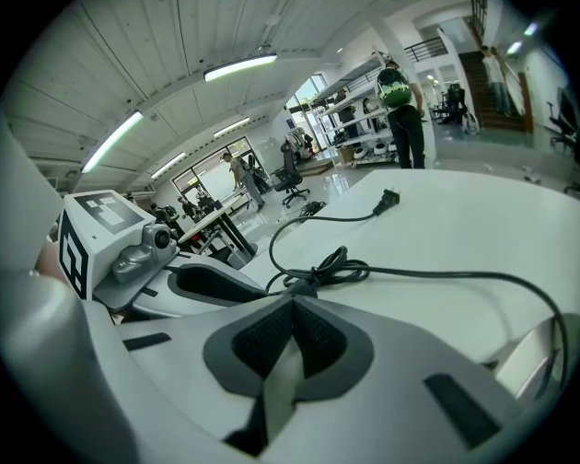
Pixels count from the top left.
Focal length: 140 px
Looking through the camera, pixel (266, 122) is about 4.04m away.
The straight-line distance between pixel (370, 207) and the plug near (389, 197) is 0.04m.
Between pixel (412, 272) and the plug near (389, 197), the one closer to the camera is pixel (412, 272).
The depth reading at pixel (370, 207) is 0.20m.
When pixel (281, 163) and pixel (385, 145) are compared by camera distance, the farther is pixel (281, 163).
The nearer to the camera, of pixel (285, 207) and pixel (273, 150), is pixel (285, 207).
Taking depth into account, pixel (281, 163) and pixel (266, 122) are 1.57m apart.
